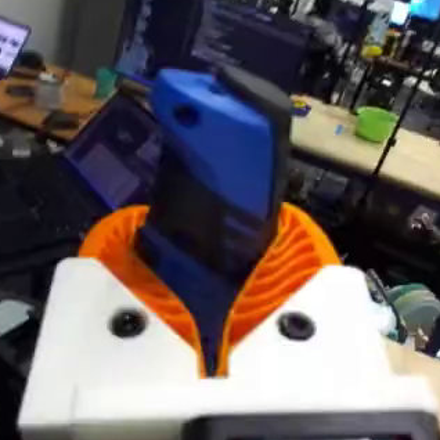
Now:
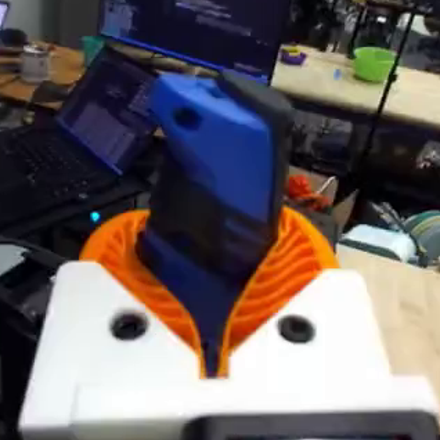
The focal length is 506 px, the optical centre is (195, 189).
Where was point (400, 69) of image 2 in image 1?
[401, 132]
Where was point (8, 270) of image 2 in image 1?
[13, 328]
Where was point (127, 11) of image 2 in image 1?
[144, 53]
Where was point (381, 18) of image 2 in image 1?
[386, 81]
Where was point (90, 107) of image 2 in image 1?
[98, 148]
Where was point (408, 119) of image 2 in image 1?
[404, 181]
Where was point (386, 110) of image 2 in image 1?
[383, 169]
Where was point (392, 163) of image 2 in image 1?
[383, 221]
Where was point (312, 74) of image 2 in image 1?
[314, 126]
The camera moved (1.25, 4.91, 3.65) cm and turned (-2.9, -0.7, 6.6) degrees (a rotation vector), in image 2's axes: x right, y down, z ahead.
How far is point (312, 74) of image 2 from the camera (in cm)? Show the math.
Match in image 1: (314, 126)
Lens distortion: small
Corrected for the turn = (314, 126) rotated by (2.9, 0.7, -6.6) degrees = (312, 86)
Shift in y = 86 - 74 = 12 px
Pixels from centre = 86 - 189 = -103 px
Depth = (focal length * move down - pixels from centre * move ahead) / shift = (506 * 4.91 - (-103) * 3.65) / 12 = (2484.46 - (-375.95)) / 12 = 2860.41 / 12 = 238.4 cm
